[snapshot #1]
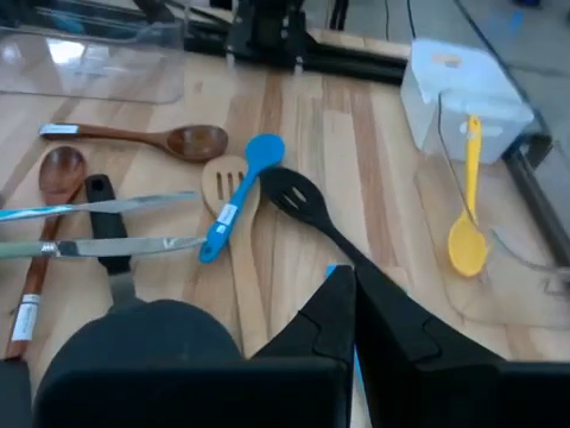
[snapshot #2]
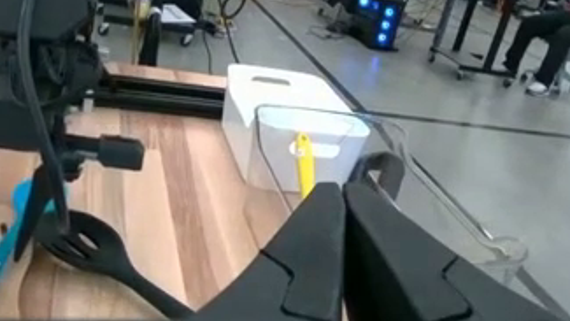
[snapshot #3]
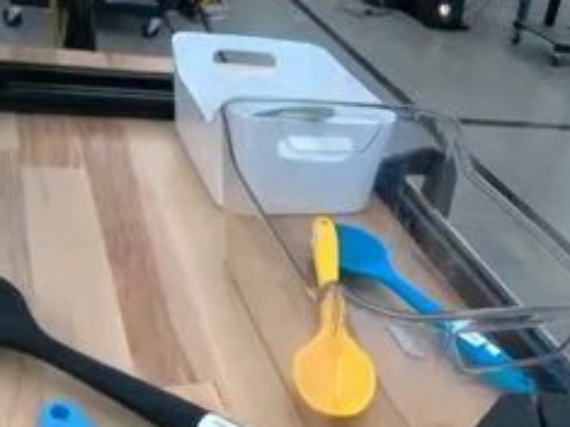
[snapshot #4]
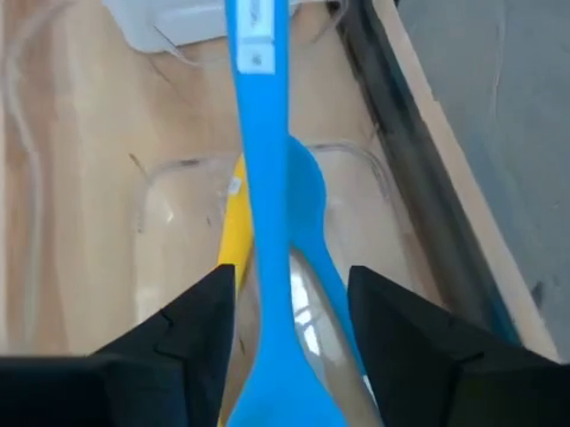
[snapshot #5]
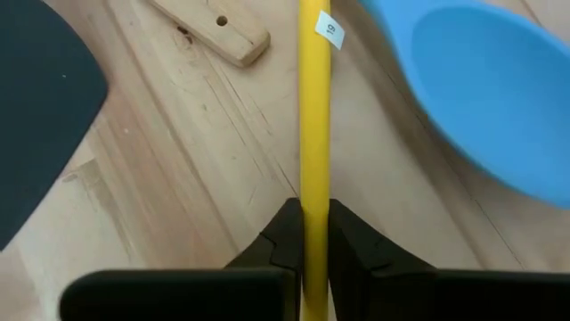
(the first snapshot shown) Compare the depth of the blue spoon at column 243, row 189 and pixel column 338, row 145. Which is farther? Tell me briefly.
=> Farther: pixel column 338, row 145
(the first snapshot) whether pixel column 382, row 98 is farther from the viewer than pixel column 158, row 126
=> Yes.
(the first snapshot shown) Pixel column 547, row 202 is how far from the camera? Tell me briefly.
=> Maybe 465 millimeters.
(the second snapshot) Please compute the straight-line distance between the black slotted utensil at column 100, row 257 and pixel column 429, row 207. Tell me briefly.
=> I get 368 millimeters.
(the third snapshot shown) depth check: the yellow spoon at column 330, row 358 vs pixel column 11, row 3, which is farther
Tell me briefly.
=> Probably pixel column 11, row 3.
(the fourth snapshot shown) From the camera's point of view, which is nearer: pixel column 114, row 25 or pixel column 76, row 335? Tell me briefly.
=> It's pixel column 76, row 335.
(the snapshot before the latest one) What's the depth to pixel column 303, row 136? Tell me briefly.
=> Around 235 millimeters.
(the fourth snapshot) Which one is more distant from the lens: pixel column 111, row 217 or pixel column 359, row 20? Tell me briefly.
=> Pixel column 359, row 20 is further.
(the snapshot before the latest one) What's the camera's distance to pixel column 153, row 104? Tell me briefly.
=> Roughly 241 millimeters.
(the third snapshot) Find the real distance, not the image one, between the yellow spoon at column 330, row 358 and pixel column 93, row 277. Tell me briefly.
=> Straight line: 164 millimeters.
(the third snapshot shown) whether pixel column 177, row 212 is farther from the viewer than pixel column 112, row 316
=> Yes.
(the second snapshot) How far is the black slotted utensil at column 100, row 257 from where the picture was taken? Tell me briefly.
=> I'd estimate 456 millimeters.
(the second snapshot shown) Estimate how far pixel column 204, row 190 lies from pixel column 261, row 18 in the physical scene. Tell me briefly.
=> Around 4690 millimeters, point to point.
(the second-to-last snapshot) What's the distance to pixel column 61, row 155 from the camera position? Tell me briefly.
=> It's 226 millimeters away.
